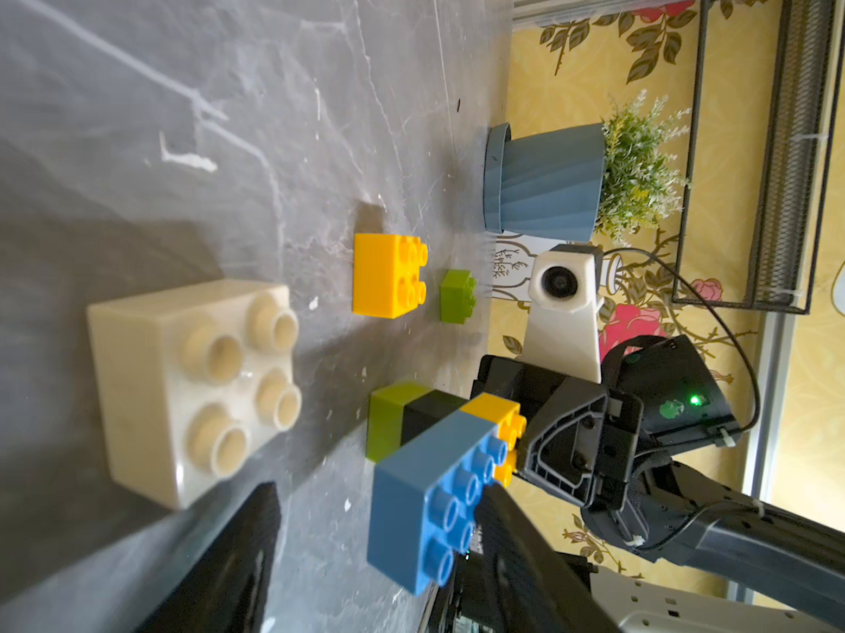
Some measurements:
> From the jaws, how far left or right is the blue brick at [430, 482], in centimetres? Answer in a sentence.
The sideways correction needed to align the end effector with the blue brick at [430, 482] is 1.6 cm to the right.
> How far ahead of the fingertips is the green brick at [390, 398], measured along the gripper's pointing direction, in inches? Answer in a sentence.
The gripper's remaining advance to be level with the green brick at [390, 398] is 2.8 in.
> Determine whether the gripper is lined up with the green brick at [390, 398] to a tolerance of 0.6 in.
no
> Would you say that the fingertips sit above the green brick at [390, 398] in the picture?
No.
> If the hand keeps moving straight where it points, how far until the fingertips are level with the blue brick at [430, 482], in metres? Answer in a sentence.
The axial distance from the jaws to the blue brick at [430, 482] is 0.006 m.
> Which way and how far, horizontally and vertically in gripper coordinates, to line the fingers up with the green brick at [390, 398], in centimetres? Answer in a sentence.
Aligning the claw with the green brick at [390, 398] in the gripper's own frame takes 0.9 cm to the right and 2.9 cm down.
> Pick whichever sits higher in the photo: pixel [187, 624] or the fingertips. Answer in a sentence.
The fingertips are higher in the photo.
